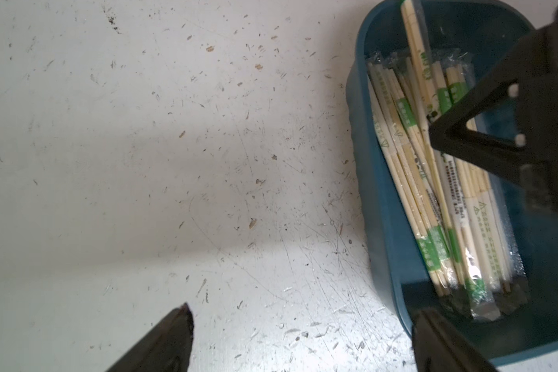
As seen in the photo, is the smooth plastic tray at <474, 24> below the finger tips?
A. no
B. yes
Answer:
A.
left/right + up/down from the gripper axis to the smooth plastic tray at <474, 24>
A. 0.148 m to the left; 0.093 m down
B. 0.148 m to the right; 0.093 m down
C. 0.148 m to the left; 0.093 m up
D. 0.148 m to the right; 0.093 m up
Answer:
D.
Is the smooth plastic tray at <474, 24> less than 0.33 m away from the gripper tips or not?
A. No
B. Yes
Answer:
B.
